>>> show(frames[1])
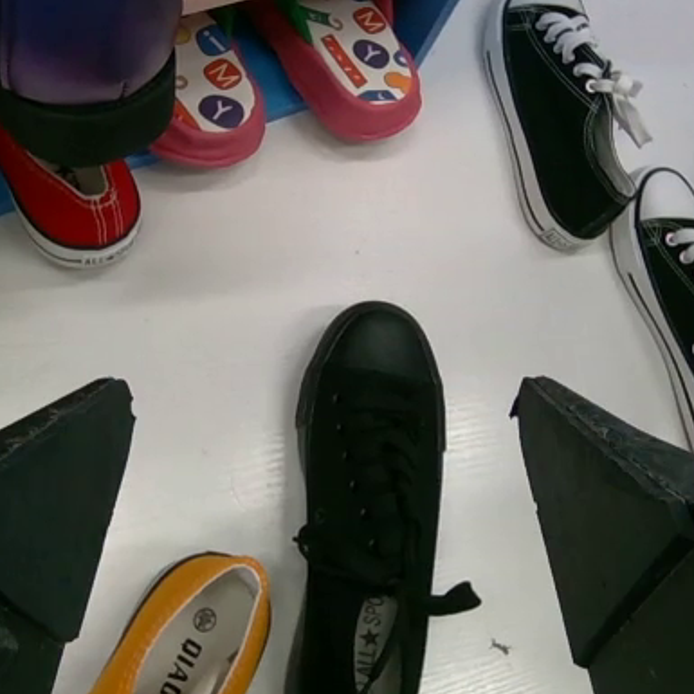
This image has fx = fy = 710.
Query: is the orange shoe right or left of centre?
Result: Left.
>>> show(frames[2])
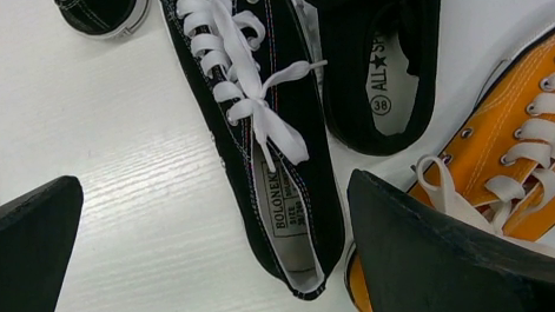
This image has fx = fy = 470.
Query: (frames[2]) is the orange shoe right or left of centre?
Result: Right.
